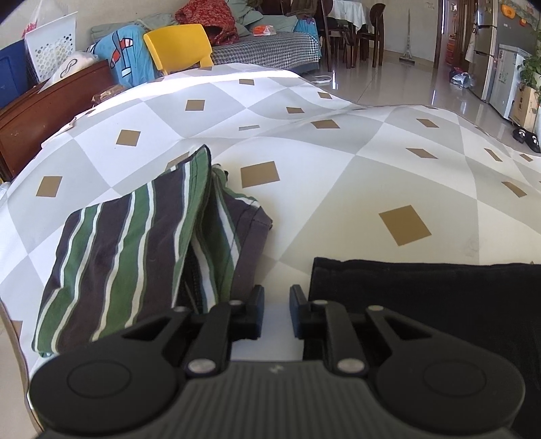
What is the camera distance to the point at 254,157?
1.040 feet

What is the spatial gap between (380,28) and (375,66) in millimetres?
514

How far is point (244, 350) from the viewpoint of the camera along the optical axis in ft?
0.501

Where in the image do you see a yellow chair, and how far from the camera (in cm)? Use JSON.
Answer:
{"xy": [179, 47], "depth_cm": 63.2}

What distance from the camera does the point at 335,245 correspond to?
211 mm

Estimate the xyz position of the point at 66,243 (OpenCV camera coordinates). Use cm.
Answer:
(-23.2, 1.2, 20.9)

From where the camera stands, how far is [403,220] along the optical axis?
0.225m

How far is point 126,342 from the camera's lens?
62 millimetres

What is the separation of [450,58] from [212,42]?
4372 mm

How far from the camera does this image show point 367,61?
7.882 feet

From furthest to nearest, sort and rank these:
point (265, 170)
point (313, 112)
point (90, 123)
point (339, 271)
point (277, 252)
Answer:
point (313, 112) > point (90, 123) > point (265, 170) > point (277, 252) > point (339, 271)

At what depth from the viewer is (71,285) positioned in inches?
6.95

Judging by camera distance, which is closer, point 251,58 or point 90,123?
point 90,123

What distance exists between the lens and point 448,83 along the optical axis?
2.259 metres

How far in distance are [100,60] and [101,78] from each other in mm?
82

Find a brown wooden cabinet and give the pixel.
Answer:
(51, 101)

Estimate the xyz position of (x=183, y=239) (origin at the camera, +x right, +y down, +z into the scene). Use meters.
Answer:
(-0.062, 0.004, 0.163)

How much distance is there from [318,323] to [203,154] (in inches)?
7.57

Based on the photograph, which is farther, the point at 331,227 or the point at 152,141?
the point at 152,141
